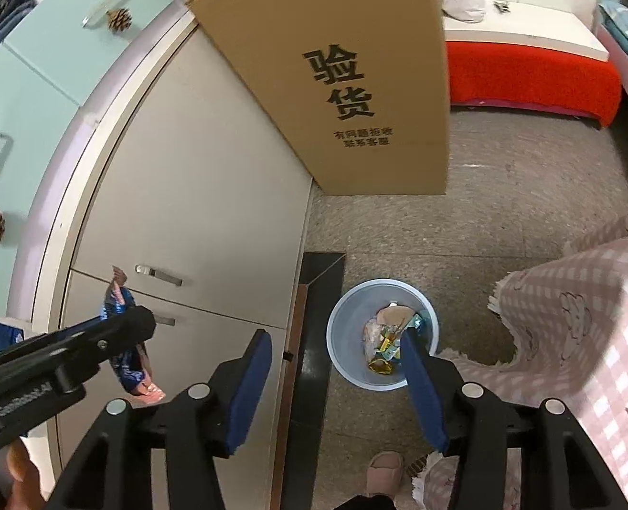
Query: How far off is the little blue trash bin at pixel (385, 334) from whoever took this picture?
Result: Depth: 76.9 cm.
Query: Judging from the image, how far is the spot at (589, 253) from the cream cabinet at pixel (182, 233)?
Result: Best guess: 58.9 cm.
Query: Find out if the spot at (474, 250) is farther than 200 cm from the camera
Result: nope
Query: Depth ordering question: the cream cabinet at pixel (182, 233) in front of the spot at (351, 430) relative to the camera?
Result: yep
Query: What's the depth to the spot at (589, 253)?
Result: The spot at (589, 253) sits about 18.7 cm away.
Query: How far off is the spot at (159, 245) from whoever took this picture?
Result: About 45.2 cm.
